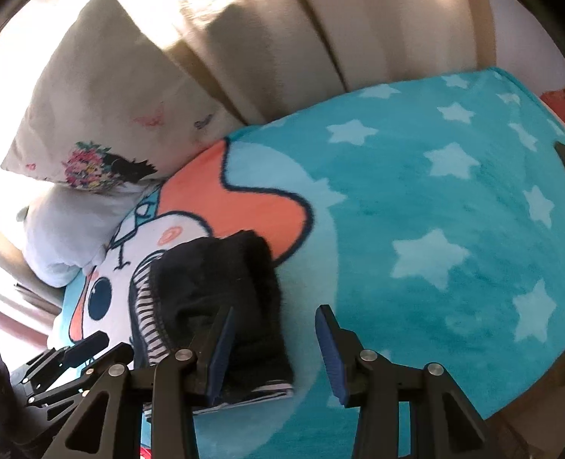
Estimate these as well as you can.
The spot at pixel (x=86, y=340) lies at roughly 0.14 metres from the camera.
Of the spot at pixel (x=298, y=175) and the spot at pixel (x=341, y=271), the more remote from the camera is the spot at pixel (x=298, y=175).
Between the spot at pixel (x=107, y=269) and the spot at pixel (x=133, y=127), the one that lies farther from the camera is the spot at pixel (x=107, y=269).
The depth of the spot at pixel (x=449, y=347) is 0.11 metres.
